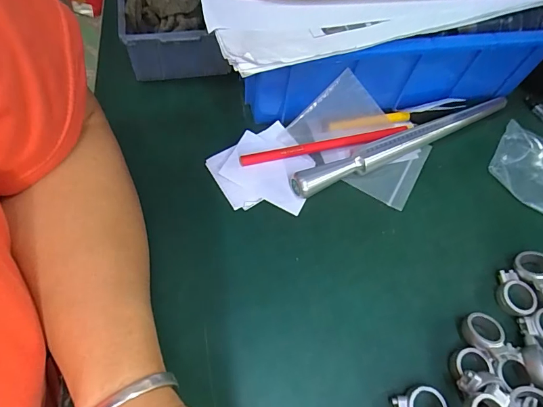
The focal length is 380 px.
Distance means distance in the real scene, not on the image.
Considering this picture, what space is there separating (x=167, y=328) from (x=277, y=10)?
0.798 ft

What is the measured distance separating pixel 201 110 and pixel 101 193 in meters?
0.147

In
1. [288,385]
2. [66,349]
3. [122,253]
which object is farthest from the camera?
[288,385]

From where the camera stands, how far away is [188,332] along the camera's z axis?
256 millimetres

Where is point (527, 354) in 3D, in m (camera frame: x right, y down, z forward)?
(0.176, 0.104, 0.259)

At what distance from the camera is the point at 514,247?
1.001 feet

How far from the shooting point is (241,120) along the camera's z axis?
343mm

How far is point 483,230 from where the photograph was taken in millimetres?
313

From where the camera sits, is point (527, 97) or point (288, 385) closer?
point (288, 385)

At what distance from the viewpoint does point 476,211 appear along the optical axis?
0.321m

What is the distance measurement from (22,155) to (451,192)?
0.314 metres

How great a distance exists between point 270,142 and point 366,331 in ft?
0.558

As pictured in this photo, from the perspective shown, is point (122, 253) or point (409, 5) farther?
point (409, 5)

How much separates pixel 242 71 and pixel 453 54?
0.586 ft

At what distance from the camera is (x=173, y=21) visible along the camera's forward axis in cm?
33.8

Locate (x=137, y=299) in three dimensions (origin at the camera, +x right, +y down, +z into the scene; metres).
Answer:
(-0.075, 0.054, 0.209)

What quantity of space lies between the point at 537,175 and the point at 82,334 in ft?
1.218

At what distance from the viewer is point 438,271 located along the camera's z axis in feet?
0.966

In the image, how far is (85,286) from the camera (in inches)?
7.85

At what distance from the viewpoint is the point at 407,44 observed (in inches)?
11.21

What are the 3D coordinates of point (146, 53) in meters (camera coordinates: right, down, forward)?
(-0.109, -0.130, 0.328)

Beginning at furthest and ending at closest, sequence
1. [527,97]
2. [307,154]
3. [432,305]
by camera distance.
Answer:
[527,97] > [307,154] > [432,305]

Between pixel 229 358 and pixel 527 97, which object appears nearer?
pixel 229 358
